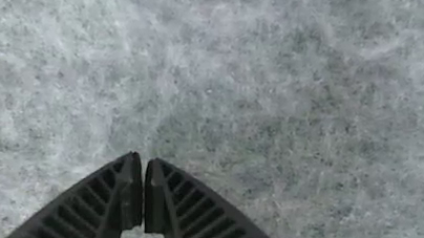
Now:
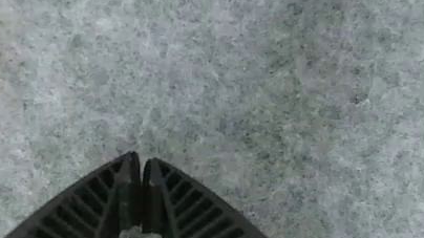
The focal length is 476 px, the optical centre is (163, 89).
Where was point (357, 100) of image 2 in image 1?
[342, 216]
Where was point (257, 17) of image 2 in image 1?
[232, 144]
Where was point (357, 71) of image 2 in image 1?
[340, 187]
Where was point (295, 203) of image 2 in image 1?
out of view
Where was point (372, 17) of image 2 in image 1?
[352, 129]
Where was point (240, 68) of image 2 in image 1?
hidden
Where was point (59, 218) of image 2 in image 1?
on the gripper
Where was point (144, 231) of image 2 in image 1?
on the gripper
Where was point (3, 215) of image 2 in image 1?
out of view
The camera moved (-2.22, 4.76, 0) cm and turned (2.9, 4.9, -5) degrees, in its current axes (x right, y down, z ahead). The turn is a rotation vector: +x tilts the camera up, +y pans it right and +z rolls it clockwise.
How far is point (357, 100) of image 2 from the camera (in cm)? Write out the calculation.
In image 1: (342, 216)
Lens distortion: small
Corrected for the turn = (342, 216) rotated by (-2.9, -4.9, 5) degrees = (287, 252)
Shift in y = 252 - 100 = 152 px
Pixels from centre = 252 - 89 = 163 px
Depth = (focal length * move down - pixels from centre * move ahead) / shift = (476 * 4.76 - 163 * 0) / 152 = (2265.76 - 0) / 152 = 2265.76 / 152 = 14.9 cm
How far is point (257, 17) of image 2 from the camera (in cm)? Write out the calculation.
In image 1: (232, 144)
Lens distortion: small
Corrected for the turn = (232, 144) rotated by (-2.9, -4.9, 5) degrees = (185, 172)
Shift in y = 172 - 17 = 155 px
Pixels from centre = 172 - 89 = 83 px
Depth = (focal length * move down - pixels from centre * move ahead) / shift = (476 * 4.76 - 83 * 0) / 155 = (2265.76 - 0) / 155 = 2265.76 / 155 = 14.6 cm
